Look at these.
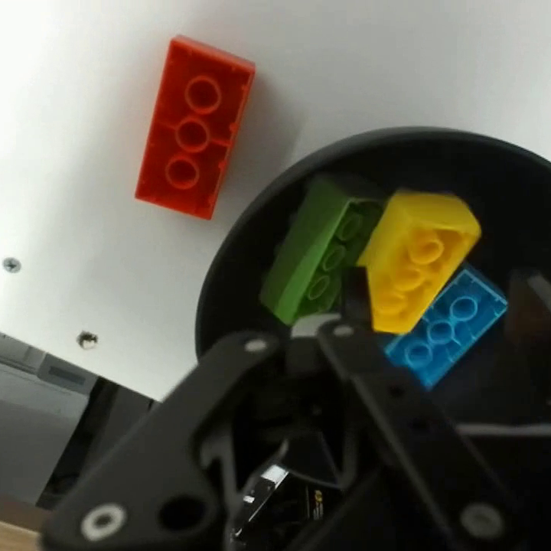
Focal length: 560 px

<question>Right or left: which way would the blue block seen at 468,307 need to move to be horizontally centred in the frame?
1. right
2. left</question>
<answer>2.</answer>
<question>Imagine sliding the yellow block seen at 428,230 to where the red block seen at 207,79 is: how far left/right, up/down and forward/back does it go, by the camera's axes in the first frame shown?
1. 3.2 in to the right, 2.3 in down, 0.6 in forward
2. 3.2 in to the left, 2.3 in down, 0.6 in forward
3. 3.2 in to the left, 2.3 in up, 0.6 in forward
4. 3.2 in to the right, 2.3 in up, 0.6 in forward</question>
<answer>3.</answer>
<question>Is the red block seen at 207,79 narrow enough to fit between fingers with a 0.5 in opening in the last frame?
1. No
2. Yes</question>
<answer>1.</answer>
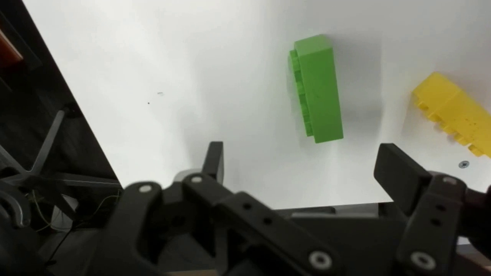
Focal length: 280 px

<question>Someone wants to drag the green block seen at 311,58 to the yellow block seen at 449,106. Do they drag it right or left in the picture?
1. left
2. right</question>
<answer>2.</answer>
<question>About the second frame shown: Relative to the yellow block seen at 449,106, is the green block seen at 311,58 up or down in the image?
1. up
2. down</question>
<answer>1.</answer>
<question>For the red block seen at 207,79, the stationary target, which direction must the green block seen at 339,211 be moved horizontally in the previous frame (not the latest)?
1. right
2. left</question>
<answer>2.</answer>
